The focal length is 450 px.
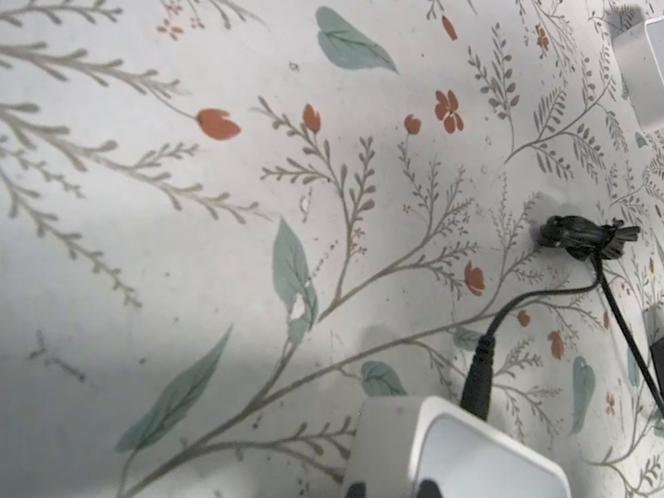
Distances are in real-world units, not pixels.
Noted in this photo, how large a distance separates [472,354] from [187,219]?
99mm

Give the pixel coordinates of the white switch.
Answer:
[499,496]

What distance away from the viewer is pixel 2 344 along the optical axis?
0.272 feet

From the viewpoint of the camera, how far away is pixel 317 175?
12.7 centimetres

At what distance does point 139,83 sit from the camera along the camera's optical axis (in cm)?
10.4

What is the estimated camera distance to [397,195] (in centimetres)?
14.3

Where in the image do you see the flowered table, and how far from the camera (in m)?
(96, 127), 0.098 m

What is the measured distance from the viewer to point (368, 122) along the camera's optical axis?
0.466ft

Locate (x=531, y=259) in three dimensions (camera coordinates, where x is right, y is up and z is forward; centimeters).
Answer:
(8.5, -0.4, 18.1)

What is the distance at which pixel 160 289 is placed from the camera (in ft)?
0.322

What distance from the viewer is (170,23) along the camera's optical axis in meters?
0.111

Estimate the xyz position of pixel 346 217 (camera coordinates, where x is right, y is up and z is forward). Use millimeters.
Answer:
(5, 8, 130)

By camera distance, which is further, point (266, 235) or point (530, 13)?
point (530, 13)

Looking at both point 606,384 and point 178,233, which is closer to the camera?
point 178,233

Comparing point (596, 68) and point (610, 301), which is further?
point (596, 68)

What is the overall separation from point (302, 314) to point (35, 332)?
2.08 inches

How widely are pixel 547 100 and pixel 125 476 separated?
22.6 centimetres

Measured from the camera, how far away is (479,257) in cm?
16.1
